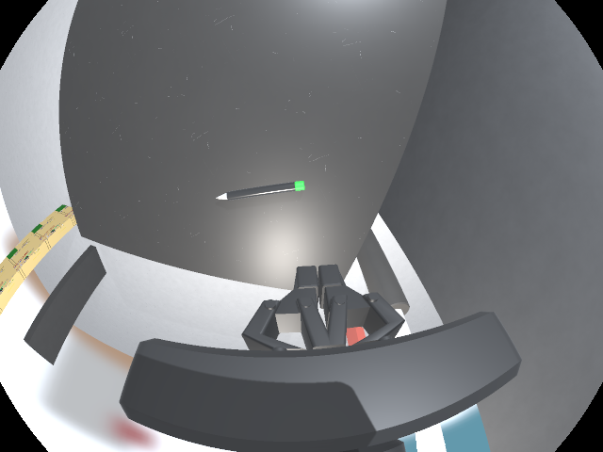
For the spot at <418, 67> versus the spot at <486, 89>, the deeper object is the spot at <486, 89>.
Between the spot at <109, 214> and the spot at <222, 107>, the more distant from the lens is the spot at <109, 214>.
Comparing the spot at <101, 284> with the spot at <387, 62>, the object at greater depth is the spot at <101, 284>.
